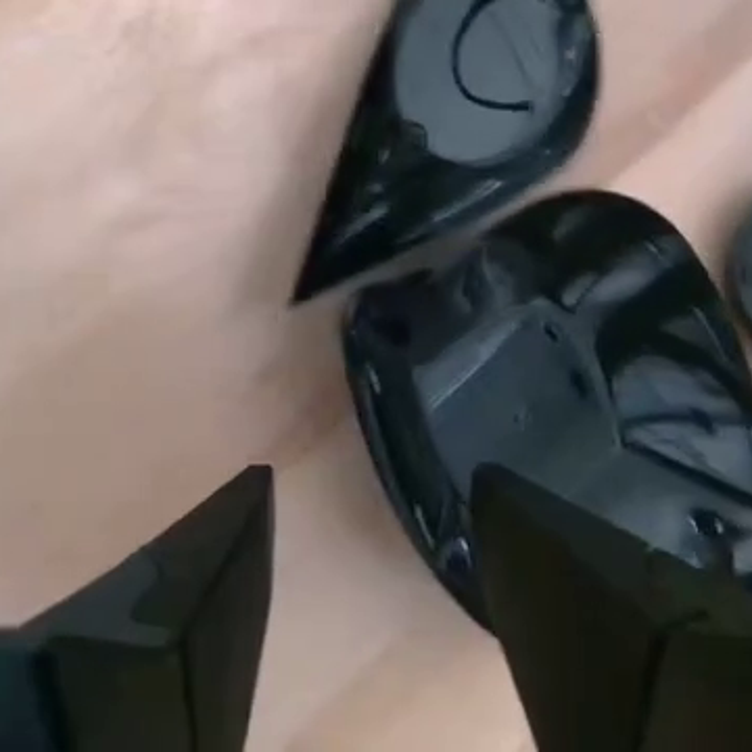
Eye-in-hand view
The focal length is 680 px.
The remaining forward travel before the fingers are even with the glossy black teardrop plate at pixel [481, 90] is 5 centimeters.
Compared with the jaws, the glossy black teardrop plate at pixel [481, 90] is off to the right.
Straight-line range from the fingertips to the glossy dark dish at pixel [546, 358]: 5 centimeters.
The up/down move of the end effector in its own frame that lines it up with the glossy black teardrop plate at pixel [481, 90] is 6 centimeters up.
